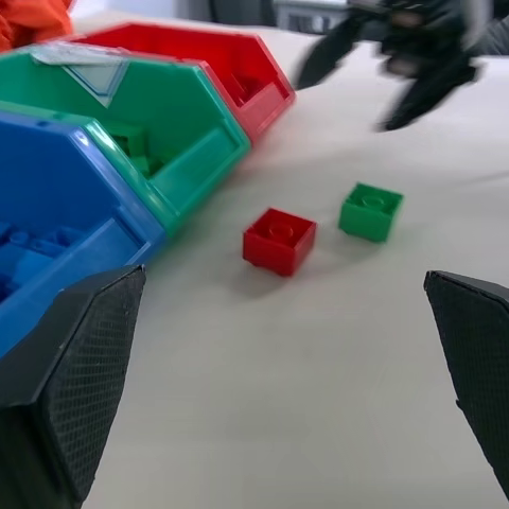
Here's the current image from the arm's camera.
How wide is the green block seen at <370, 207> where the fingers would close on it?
about 29 millimetres

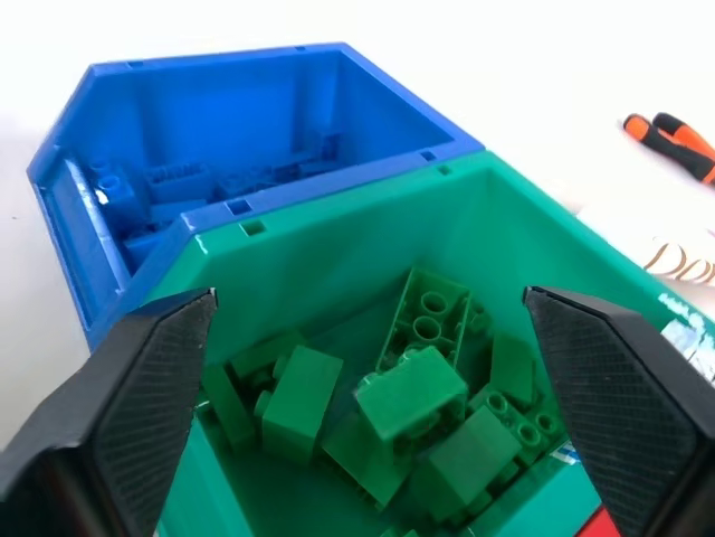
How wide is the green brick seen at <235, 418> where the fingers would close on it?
about 10 millimetres

